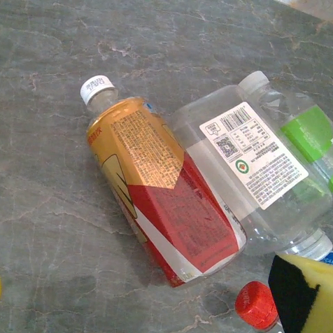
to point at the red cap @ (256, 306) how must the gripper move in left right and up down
Aiming the tool tip at the red cap @ (256, 306) without moving forward requires 9 centimeters to the right and 10 centimeters down.
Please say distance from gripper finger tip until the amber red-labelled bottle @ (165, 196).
The distance separating the amber red-labelled bottle @ (165, 196) from the fingertips is 10 centimeters.
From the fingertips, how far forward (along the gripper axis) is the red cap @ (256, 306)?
Along where the gripper points, the separation between its tips and the red cap @ (256, 306) is 6 centimeters.
